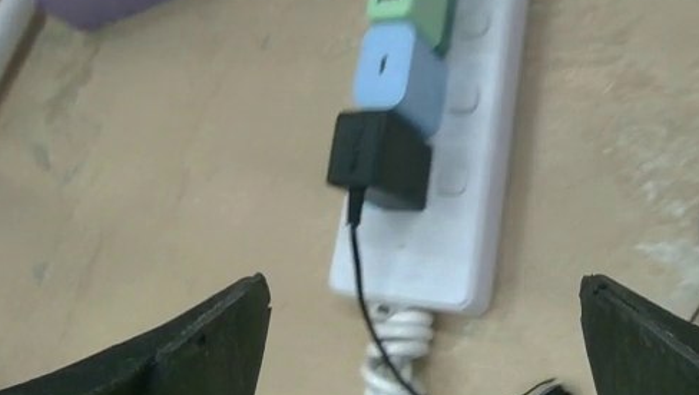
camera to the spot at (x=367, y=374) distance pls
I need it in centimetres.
The spot at (x=367, y=374) sits 29.5 cm from the camera.
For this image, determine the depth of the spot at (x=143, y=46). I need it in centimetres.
The spot at (x=143, y=46) appears at a camera distance of 49.4 cm.
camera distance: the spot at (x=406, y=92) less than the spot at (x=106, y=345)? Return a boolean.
True
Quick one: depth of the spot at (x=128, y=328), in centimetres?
The estimated depth of the spot at (x=128, y=328) from the camera is 42.4 cm.
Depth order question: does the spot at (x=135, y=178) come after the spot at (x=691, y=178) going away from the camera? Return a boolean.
True
